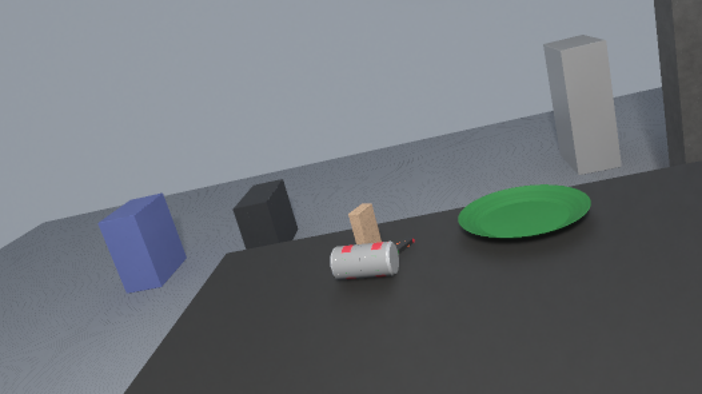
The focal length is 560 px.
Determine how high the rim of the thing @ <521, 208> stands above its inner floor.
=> 0.021 m.
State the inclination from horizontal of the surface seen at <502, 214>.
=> 1°.
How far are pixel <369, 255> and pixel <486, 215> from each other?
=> 0.317 m.
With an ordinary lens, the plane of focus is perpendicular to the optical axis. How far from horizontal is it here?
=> 72°.
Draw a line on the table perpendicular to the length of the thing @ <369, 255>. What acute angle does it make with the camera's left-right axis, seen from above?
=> 67°.
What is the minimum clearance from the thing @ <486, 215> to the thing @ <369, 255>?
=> 0.149 m.
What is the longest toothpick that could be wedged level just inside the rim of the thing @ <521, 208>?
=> 0.260 m.
